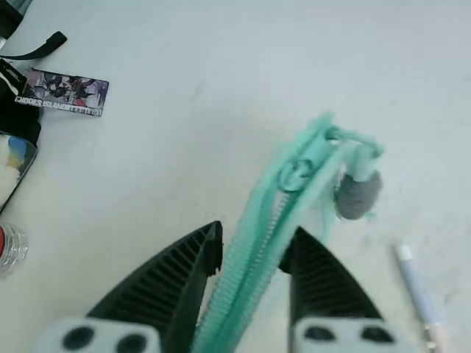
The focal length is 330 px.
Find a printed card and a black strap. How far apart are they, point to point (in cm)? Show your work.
Printed card: at (63, 92), depth ≈ 41.8 cm
Black strap: at (41, 49), depth ≈ 45.9 cm
Gap across the image ≈ 8.8 cm
Depth gap = 45.9 − 41.8 = 4.1 cm
Total distance = √(gap across the image² + depth gap²) = √(8.8² + 4.1²) = 9.7 cm
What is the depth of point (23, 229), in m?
0.392
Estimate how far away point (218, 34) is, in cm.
39.2
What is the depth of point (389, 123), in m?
0.311
